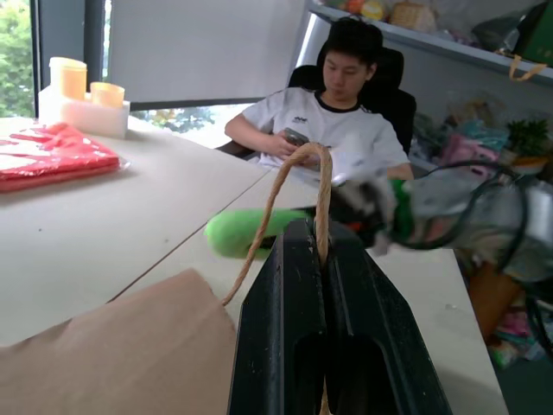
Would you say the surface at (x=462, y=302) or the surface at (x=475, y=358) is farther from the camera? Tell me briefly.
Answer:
the surface at (x=462, y=302)
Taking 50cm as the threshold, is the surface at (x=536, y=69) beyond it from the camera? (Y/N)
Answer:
Y
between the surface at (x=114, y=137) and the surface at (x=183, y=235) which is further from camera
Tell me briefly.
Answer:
the surface at (x=114, y=137)
